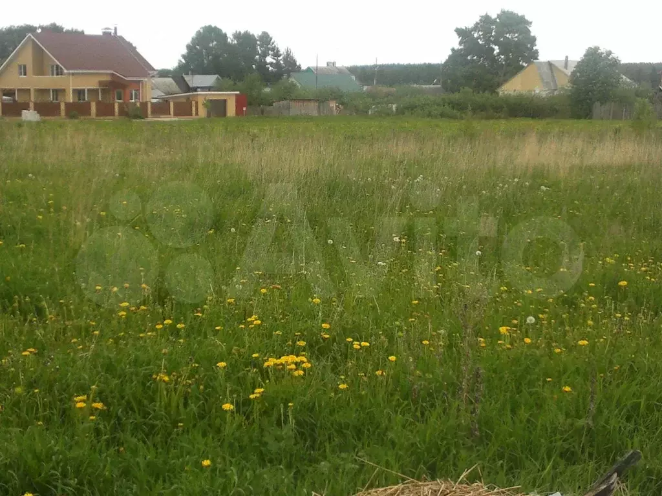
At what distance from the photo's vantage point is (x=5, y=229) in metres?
6.93

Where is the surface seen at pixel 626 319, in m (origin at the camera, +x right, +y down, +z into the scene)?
(2.10, 0.51, 4.86)

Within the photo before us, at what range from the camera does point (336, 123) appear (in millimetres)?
34781

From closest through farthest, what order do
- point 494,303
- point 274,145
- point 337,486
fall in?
1. point 337,486
2. point 494,303
3. point 274,145

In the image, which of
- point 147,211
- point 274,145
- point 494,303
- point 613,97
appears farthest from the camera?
point 613,97

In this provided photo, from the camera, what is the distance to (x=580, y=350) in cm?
436

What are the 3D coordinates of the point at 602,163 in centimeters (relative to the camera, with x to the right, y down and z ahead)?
(459, -142, 1158)

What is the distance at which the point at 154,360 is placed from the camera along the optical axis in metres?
4.02

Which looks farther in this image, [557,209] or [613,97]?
[613,97]

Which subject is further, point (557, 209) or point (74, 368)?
point (557, 209)

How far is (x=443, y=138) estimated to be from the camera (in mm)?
14219

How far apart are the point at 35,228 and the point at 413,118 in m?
36.6

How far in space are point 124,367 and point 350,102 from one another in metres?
51.0

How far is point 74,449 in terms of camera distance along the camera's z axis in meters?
3.14

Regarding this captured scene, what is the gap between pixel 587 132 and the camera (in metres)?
18.0

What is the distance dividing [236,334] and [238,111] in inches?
1964

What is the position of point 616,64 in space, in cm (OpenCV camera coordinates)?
(1999, -1288, 4803)

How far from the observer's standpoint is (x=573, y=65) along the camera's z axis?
230 feet

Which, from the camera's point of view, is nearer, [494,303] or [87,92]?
[494,303]

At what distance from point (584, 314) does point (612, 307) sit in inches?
8.1

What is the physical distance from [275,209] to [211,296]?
123 inches

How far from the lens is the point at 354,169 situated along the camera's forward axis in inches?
401

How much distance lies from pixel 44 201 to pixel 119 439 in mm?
5384
